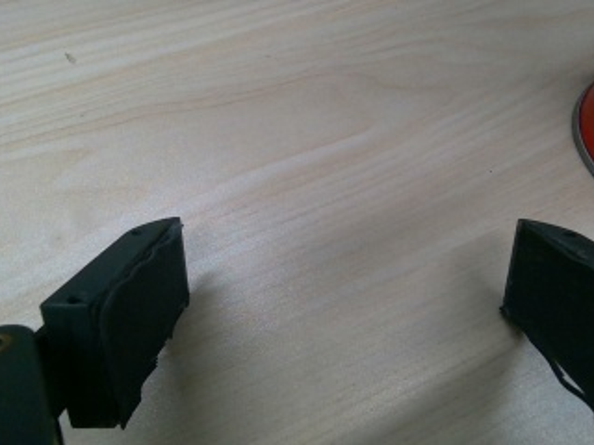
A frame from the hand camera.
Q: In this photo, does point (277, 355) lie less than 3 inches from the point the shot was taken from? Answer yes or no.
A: no
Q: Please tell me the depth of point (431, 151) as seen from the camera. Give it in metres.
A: 0.123 metres
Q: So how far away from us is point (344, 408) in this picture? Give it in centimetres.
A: 9.0 centimetres
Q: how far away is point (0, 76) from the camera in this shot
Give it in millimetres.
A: 145 millimetres
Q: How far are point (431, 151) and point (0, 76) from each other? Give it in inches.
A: 5.9 inches
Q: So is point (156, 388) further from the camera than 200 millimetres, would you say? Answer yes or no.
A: no
